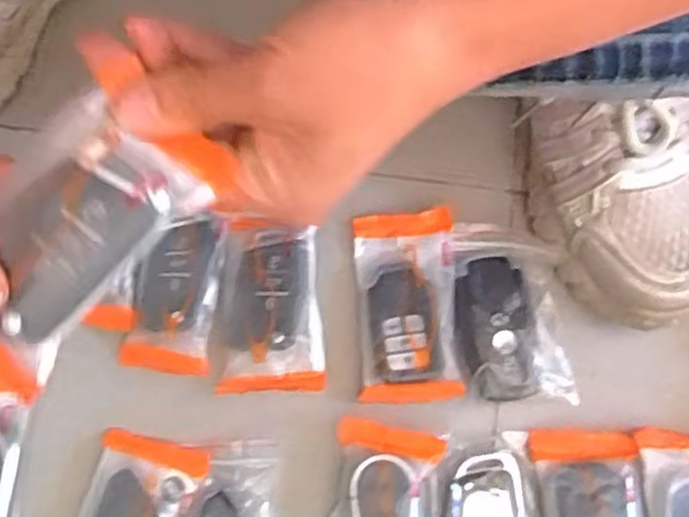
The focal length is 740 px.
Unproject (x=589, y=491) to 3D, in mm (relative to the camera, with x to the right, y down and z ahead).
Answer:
(120, 114, 358)

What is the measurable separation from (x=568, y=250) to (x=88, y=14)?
31.2cm

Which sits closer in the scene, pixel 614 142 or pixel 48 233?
pixel 48 233

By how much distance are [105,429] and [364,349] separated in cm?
13.9

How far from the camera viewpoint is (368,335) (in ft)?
1.273

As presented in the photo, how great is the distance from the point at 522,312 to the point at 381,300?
2.88 inches

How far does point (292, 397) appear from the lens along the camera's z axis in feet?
1.267

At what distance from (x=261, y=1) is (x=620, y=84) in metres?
0.286

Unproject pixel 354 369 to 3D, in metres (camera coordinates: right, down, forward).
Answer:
(0.005, 0.058, 0.387)

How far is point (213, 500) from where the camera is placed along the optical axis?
0.365 metres

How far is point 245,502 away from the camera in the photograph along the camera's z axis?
1.194 feet

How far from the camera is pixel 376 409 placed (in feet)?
1.250

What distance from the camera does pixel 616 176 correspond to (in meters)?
0.355

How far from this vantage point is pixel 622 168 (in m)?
0.354

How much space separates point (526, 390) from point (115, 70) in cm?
24.7

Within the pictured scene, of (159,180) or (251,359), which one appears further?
(251,359)

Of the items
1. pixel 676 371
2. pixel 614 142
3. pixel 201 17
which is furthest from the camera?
pixel 201 17

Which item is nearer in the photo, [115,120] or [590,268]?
[115,120]

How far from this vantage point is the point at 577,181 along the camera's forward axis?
36.6 cm

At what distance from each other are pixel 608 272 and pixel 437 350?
0.095 metres

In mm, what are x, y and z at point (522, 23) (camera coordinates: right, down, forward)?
(48, -63, 196)

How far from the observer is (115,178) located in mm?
216

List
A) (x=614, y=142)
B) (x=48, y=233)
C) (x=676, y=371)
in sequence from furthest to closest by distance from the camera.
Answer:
1. (x=676, y=371)
2. (x=614, y=142)
3. (x=48, y=233)
